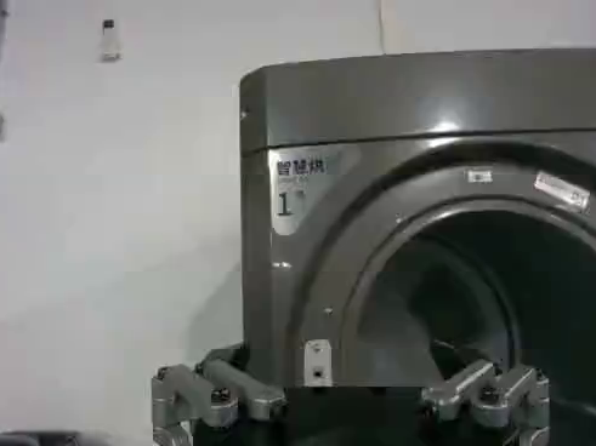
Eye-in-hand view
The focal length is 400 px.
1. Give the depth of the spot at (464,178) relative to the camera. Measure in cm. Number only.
19.3
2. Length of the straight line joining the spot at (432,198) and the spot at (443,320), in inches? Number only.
3.0
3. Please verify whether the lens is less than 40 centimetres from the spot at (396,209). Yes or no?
yes
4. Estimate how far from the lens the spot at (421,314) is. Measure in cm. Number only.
22.7
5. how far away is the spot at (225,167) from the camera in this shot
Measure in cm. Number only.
34.9
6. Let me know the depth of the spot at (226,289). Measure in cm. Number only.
32.5
